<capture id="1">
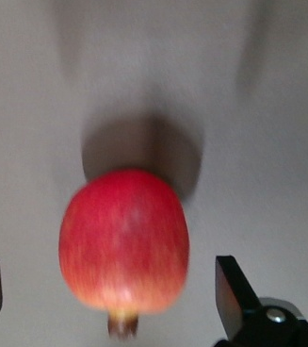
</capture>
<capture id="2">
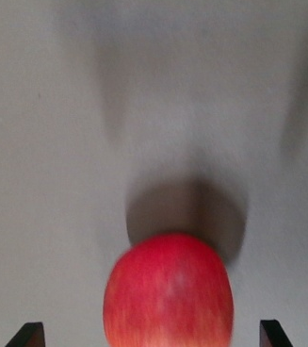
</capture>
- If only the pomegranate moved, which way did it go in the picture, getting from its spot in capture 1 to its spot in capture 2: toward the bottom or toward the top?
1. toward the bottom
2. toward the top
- 1
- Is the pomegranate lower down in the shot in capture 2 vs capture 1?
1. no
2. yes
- 2
